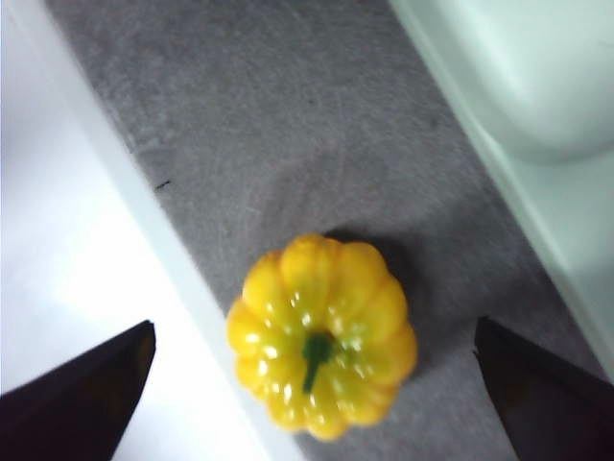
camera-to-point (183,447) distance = 24 cm
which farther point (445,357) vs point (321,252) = Point (445,357)
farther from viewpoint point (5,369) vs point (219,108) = Point (5,369)
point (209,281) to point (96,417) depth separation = 13 cm
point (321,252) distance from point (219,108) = 10 cm
